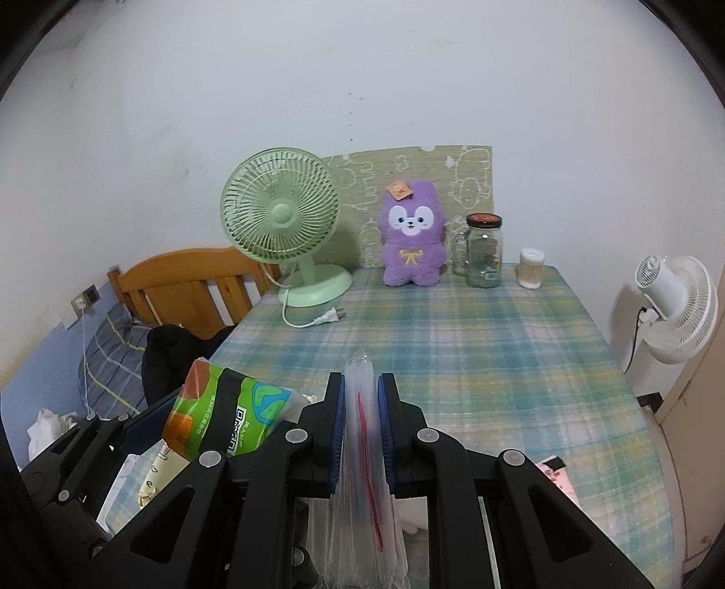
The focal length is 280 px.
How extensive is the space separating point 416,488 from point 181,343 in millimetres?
922

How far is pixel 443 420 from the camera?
0.30 meters

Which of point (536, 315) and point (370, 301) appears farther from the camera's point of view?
point (370, 301)

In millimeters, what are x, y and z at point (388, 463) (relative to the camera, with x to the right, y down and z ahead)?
(9, 46, 75)

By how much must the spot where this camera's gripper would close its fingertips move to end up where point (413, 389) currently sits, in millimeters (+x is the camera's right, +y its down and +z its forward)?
(68, 66, 221)

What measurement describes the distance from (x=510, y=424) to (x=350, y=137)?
60.1cm

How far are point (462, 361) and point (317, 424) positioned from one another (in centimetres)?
33.2

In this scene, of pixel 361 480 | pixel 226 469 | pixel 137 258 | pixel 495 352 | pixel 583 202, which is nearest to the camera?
pixel 226 469

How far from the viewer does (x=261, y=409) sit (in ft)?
0.39

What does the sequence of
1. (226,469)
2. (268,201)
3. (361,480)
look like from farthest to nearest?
1. (268,201)
2. (361,480)
3. (226,469)

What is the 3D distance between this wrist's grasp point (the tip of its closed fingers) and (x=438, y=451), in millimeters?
62

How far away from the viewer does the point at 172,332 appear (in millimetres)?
752

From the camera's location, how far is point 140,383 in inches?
27.36

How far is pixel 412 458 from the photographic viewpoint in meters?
0.07

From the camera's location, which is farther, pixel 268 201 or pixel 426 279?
pixel 426 279

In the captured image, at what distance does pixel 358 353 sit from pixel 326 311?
0.15 m

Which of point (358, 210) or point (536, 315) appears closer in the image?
point (536, 315)

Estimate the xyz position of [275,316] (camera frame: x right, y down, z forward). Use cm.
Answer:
(-17.6, 0.9, 56.6)

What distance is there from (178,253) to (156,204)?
19.8 cm

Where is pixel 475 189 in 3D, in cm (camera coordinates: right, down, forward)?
(25.0, -26.6, 53.2)

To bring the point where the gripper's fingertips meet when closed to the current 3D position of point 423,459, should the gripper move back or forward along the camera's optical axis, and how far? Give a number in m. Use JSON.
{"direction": "back", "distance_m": 0.055}

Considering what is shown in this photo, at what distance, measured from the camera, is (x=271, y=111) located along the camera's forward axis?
50.6cm

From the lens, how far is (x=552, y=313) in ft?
1.39

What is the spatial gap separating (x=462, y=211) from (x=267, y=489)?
0.63 metres

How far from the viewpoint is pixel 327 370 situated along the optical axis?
406mm

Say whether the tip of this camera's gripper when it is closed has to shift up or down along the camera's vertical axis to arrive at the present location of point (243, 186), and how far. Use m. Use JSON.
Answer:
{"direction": "up", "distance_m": 0.246}

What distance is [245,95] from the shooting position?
1.590ft
